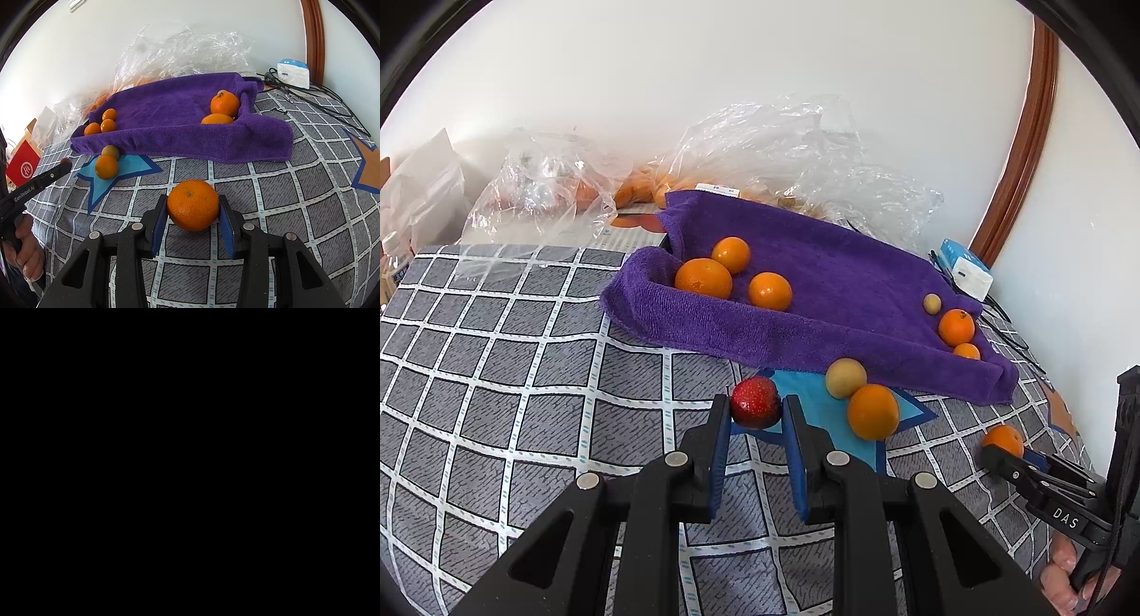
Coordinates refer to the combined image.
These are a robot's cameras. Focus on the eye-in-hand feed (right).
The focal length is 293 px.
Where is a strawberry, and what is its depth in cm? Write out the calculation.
Pixel: (754, 407)
Edges: (755, 376), (755, 429)
Size in pixels = 429 − 376 = 53 px
Actual size ≈ 2.2 cm
Depth = focal length × actual size / size in pixels = 293 × 2.2 / 53 = 12.2 cm
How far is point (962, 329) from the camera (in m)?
0.246
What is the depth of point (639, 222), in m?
0.297
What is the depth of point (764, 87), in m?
0.326
